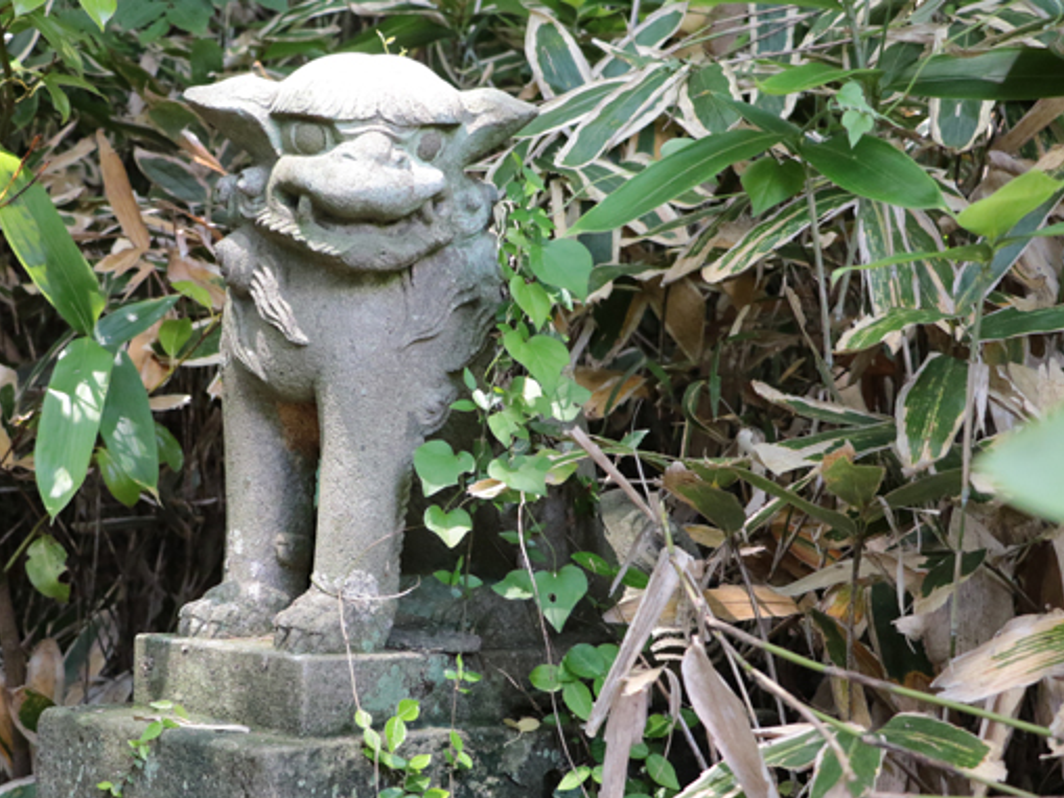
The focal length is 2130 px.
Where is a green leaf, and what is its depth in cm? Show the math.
Location: (674, 178)
Opposite edges: (569, 232), (778, 134)
Apparent size = sqrt((778 - 569)^2 + (232 - 134)^2) = 231 px
Real size: about 21.2 cm
Depth = focal length * real size / apparent size = 2130 * 21.2 / 231 = 195.5 cm
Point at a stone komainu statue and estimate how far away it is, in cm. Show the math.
Location: (341, 331)
Opposite edges: (295, 648), (383, 55)
Apparent size = sqrt((383 - 295)^2 + (648 - 55)^2) = 599 px
Real size: about 58.7 cm
Depth = focal length * real size / apparent size = 2130 * 58.7 / 599 = 208.7 cm
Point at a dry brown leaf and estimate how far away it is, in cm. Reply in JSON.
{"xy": [736, 746], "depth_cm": 177.9}
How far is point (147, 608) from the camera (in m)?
3.069
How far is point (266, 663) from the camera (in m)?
2.038
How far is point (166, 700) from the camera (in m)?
2.158
